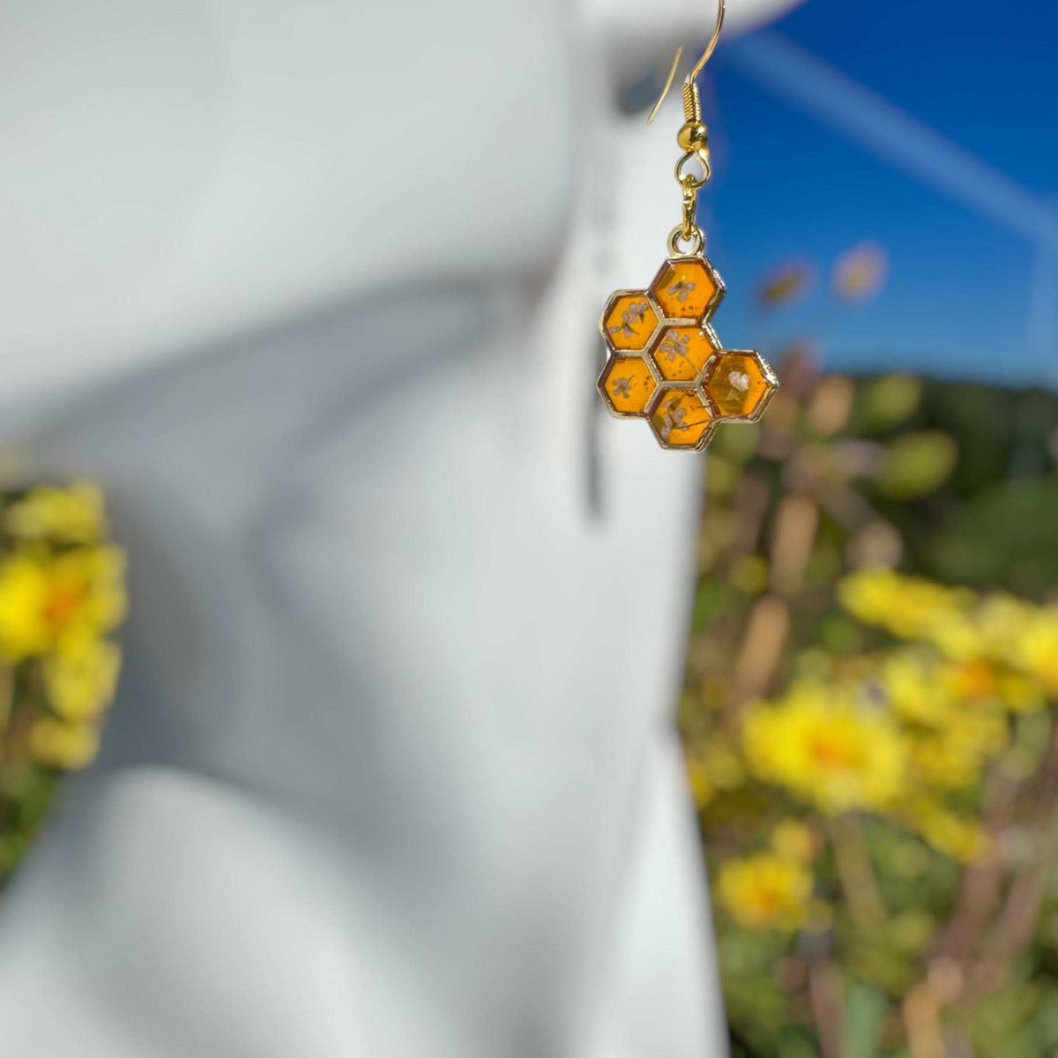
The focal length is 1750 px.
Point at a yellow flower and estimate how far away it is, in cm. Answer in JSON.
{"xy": [826, 748], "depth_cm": 47.0}
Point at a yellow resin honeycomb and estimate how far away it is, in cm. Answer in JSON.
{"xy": [678, 359], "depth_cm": 22.5}
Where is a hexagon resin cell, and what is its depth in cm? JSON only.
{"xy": [740, 385], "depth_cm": 22.1}
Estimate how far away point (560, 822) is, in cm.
29.9
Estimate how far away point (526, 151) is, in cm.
25.4
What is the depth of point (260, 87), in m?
0.235
